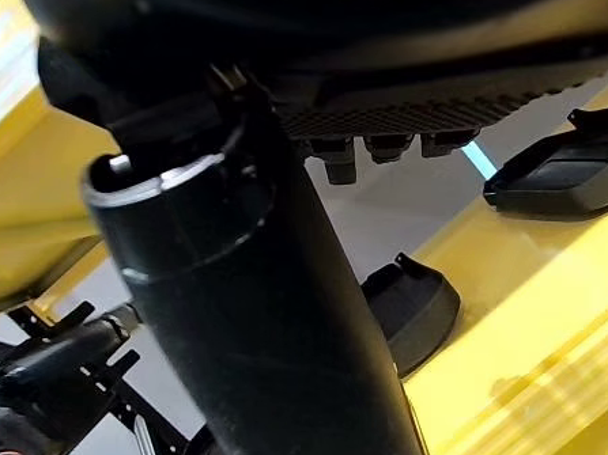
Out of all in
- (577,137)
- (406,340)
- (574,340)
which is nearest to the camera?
(574,340)

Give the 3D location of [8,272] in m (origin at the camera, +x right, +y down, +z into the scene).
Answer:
(-0.392, 0.060, 0.590)

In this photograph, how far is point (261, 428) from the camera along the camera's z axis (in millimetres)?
72

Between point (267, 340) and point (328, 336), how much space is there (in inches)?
0.40

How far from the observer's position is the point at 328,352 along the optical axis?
0.07 m

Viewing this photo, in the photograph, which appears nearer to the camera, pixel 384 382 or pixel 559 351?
pixel 384 382

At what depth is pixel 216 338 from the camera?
0.07 meters

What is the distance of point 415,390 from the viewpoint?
36.0 cm

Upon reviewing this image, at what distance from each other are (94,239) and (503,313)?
62.5cm

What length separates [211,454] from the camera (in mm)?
558

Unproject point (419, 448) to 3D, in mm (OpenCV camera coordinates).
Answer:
(26, 49, 89)

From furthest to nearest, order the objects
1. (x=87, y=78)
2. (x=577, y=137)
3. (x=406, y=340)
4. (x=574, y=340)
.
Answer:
1. (x=577, y=137)
2. (x=406, y=340)
3. (x=574, y=340)
4. (x=87, y=78)

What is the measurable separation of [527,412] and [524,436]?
17 mm

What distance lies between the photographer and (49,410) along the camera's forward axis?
0.32m

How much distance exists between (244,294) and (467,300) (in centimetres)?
40.4

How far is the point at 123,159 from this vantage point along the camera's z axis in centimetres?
6.3

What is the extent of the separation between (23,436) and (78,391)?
0.05 m

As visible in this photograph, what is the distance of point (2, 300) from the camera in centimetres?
66.0

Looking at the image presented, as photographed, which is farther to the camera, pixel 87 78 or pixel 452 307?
pixel 452 307

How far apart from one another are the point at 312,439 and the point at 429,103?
62mm

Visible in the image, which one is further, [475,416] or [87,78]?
[475,416]

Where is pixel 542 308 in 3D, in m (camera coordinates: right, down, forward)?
(0.194, 0.067, 0.319)

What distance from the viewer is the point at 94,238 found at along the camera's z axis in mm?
700
